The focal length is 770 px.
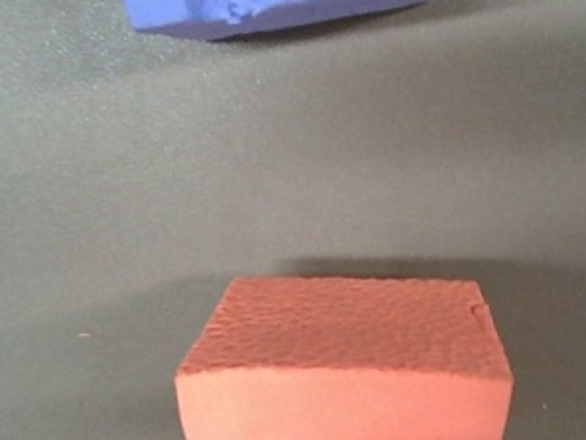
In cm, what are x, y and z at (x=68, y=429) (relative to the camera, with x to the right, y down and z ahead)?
(-6.5, 6.2, 23.4)

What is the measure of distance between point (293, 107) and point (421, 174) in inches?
1.53

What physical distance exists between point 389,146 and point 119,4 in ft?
0.263

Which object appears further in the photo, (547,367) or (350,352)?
(547,367)

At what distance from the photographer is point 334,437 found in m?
0.134

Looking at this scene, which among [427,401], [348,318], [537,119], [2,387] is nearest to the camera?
[427,401]

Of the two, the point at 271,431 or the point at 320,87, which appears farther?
the point at 320,87

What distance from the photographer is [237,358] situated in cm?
13.9

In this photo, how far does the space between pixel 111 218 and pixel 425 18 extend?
0.333 feet

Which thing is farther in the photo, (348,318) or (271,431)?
(348,318)

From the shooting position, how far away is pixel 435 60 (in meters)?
0.200

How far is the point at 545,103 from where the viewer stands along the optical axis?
0.651 feet

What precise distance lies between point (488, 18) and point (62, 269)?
0.136 metres

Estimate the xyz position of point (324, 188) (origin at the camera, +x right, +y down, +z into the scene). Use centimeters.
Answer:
(0.9, -0.9, 21.1)

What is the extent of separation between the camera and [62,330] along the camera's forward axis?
0.228 metres

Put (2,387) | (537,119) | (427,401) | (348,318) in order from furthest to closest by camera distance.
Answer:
(2,387), (537,119), (348,318), (427,401)

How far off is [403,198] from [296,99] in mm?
39

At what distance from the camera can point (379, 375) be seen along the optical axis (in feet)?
0.430

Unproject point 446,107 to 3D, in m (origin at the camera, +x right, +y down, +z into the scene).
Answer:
(0.041, -0.030, 0.202)

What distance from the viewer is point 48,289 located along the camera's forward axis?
0.226 meters

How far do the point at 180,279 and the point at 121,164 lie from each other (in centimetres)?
3.5

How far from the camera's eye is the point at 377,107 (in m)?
0.204

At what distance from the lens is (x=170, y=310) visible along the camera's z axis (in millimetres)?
223
